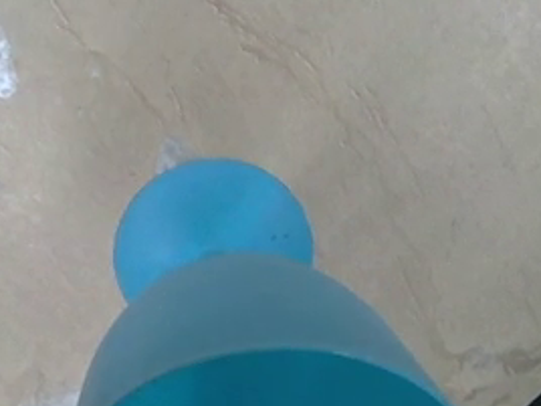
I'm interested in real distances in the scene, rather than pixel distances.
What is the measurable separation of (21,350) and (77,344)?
0.075ft

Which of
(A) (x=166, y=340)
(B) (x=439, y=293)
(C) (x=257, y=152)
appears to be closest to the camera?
(A) (x=166, y=340)

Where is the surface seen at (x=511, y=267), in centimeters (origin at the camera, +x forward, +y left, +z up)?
(31.9, -9.3, -2.6)

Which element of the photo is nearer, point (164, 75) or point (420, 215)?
point (164, 75)

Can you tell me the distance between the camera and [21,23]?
27.0 centimetres

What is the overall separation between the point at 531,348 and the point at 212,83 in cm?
16.8

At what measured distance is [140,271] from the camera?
0.965 ft

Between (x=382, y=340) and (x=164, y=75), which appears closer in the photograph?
(x=382, y=340)

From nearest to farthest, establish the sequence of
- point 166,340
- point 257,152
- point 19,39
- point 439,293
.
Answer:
point 166,340 → point 19,39 → point 257,152 → point 439,293

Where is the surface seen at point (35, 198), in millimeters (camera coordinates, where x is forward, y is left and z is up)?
(286, 87, 2)

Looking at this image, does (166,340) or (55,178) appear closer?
(166,340)

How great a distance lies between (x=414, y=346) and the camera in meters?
0.322

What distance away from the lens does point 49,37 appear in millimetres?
273

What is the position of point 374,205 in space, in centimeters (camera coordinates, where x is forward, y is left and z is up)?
(30.5, -3.8, -0.2)

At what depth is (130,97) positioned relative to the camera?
28.2cm

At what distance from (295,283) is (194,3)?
0.141 m

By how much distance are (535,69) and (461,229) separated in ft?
0.203

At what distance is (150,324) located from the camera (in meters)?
0.159

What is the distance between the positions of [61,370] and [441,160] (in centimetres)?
16.7

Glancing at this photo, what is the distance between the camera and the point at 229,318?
146 mm

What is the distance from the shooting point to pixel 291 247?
0.986 ft

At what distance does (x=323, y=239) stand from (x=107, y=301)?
0.284ft

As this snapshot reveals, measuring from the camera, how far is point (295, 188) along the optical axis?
0.299m
